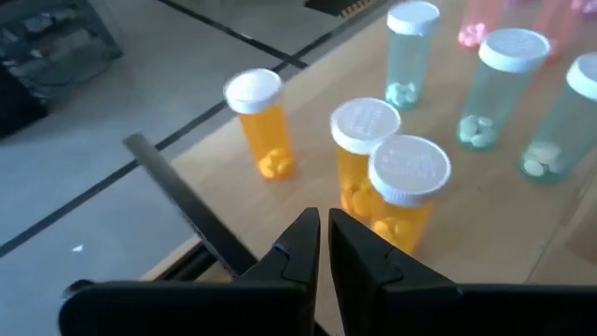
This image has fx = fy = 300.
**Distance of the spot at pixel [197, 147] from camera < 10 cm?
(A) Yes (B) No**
(B) No

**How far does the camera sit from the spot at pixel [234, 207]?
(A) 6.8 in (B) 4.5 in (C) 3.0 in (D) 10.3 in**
(A) 6.8 in

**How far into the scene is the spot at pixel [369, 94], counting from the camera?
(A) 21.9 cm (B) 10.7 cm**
(A) 21.9 cm

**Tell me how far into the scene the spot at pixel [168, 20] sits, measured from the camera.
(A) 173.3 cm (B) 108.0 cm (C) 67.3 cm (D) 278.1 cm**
(D) 278.1 cm

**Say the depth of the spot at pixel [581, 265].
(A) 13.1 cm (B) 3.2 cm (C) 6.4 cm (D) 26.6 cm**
(D) 26.6 cm

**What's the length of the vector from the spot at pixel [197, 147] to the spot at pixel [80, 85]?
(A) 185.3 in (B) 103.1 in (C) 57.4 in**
(B) 103.1 in

